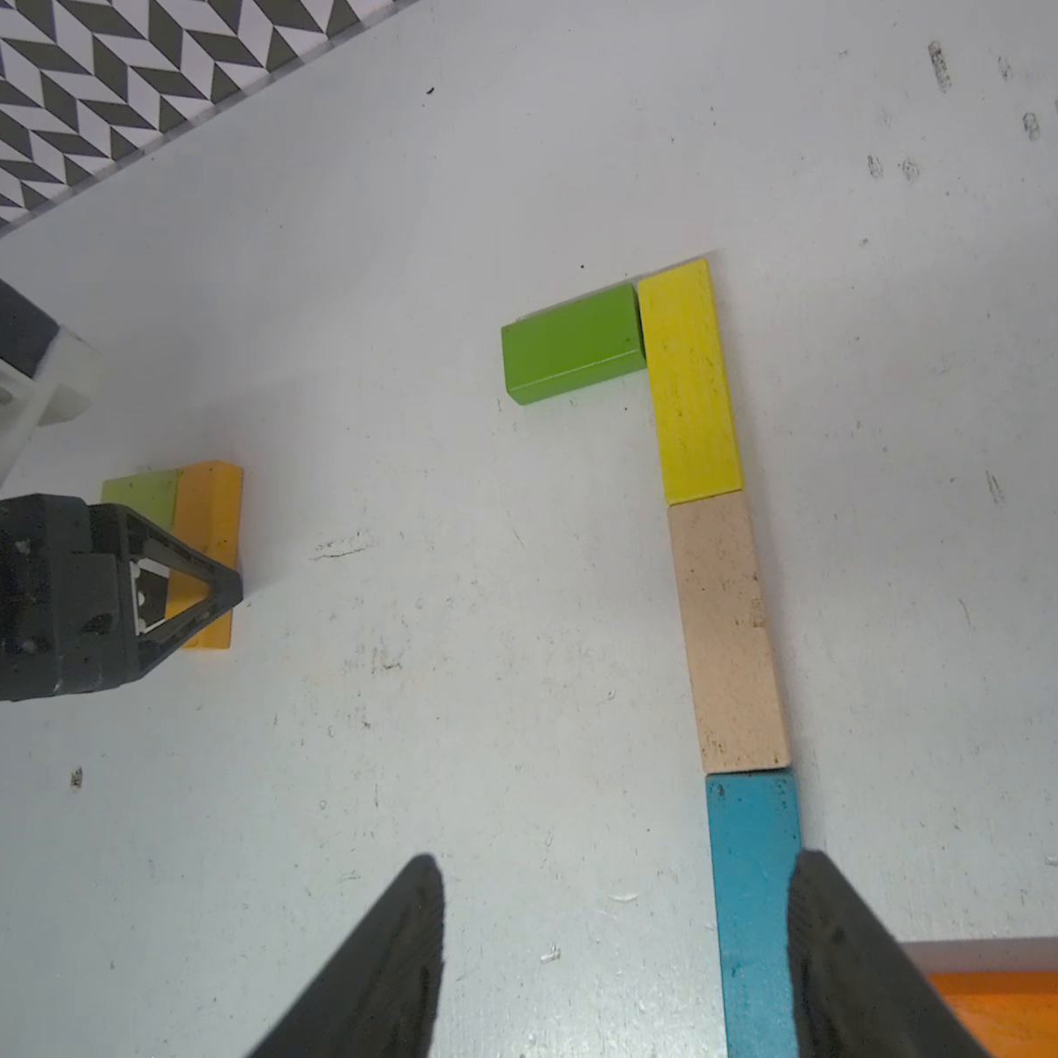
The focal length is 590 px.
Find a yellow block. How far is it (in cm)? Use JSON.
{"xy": [689, 380], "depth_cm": 22.4}
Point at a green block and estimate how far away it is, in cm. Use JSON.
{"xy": [570, 341], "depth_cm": 24.0}
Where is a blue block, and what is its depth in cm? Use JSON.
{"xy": [756, 879], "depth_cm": 18.5}
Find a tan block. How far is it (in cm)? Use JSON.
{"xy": [727, 632], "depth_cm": 20.1}
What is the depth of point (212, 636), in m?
0.294
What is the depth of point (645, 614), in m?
0.224
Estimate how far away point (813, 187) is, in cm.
23.2
